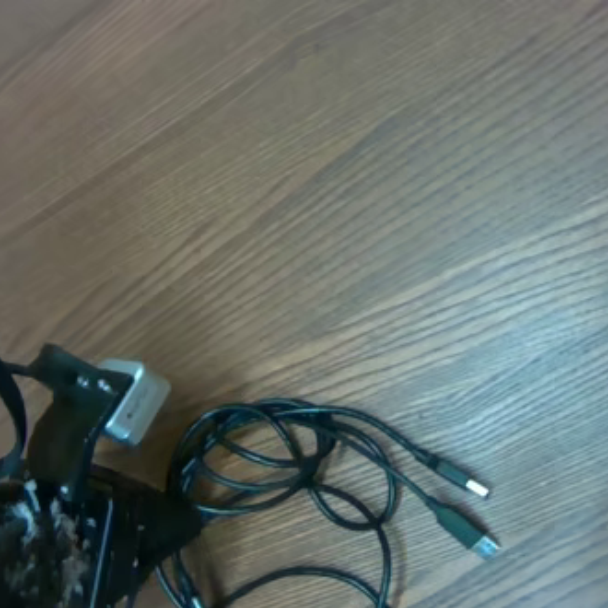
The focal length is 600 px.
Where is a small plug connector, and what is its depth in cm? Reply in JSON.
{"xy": [461, 527], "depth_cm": 35.0}
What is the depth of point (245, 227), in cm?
44.0
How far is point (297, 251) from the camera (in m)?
0.422
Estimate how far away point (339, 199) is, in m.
0.419
